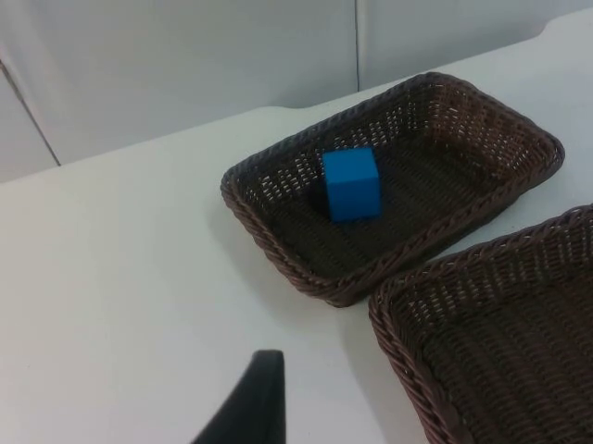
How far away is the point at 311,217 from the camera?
0.57 meters

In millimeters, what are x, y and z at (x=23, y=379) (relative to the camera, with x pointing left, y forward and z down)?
(242, 504, 129)

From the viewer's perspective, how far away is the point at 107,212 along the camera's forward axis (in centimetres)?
63.3

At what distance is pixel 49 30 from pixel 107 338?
0.32 metres

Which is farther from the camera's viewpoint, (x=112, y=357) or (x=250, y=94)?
(x=250, y=94)

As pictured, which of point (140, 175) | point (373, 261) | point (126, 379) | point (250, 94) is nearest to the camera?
point (373, 261)

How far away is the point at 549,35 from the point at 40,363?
2.394 ft

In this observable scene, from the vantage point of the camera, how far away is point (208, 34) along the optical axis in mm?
641

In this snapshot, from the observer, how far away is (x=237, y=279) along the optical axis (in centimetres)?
55.1

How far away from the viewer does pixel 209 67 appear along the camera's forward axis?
669 mm

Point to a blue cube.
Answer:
[351, 183]

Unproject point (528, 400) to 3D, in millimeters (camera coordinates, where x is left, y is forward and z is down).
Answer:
(-172, 431, 126)

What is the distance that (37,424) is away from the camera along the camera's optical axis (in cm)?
47.5

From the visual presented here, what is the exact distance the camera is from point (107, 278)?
0.57 metres

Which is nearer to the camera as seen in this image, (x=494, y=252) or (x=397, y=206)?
(x=494, y=252)

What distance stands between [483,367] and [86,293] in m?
0.37

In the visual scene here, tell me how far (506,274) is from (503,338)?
5.3cm

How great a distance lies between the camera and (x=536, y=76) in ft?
2.34
